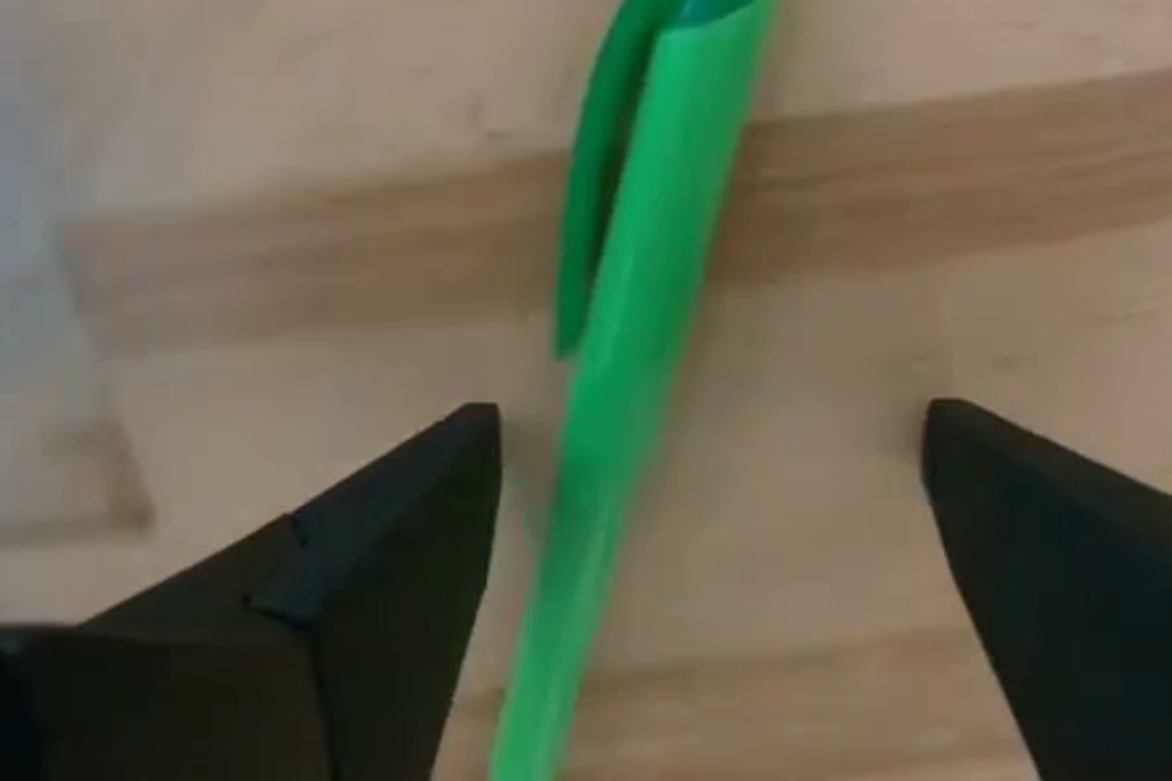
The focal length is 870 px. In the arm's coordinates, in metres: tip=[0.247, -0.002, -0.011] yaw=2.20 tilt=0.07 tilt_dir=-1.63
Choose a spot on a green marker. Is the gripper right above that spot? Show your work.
Green marker: pixel (662, 199)
Going straight down, the gripper lands at: (732, 437)
Gap right in the image ~ -0.008 m
Gap up in the image ~ 0.033 m
Image right, in the arm's axes = (cos(yaw), sin(yaw)) = (cos(2.20), sin(2.20)) = (-0.589, 0.808)
Image up, in the arm's axes = (-sin(yaw), cos(yaw)) = (-0.808, -0.589)
Move = gap right * image right + gap up * image up = -0.008 * (-0.589, 0.808) + 0.033 * (-0.808, -0.589) = (-0.022, -0.026) m
Target = tip + move = (0.247, -0.002) + (-0.022, -0.026) = (0.225, -0.028) m
Distance to move = sqrt((-0.022)**2 + (-0.026)**2) = 0.034 m
Lined up (within 0.02 m)? 0.034 >= 0.02, so no
